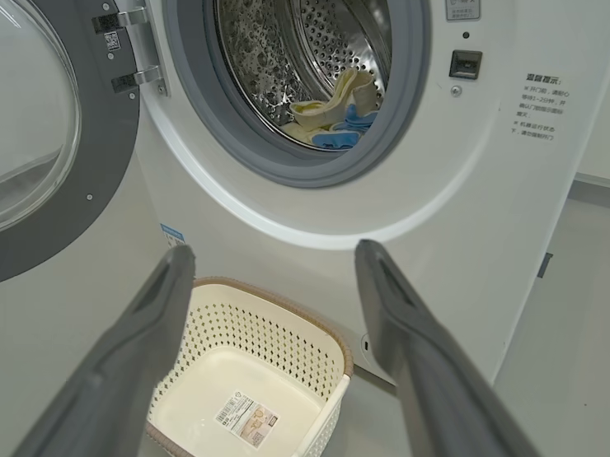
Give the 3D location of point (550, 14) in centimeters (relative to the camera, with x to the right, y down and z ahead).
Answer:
(15.8, -13.8, 26.3)

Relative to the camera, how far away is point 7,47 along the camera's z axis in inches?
15.18

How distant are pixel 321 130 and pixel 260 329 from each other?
0.33m

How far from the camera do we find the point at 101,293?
32.56 inches

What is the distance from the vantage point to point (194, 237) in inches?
27.73

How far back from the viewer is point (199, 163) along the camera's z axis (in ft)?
1.98

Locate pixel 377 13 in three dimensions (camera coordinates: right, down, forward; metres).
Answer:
(0.114, -0.338, 0.629)

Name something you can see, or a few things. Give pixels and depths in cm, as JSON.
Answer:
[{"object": "steel drum", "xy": [318, 6], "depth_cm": 66.3}]

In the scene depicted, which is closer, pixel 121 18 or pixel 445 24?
pixel 445 24

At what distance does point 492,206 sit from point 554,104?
3.89 inches

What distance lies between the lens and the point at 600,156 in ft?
2.92

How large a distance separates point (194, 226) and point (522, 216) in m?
0.50

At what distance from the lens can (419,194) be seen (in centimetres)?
41.5

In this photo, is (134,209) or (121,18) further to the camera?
(134,209)

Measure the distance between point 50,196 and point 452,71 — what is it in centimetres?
47.3

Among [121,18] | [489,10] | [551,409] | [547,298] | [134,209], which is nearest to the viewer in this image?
[489,10]

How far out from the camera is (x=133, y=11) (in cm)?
47.6

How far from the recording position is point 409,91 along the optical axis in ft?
1.18
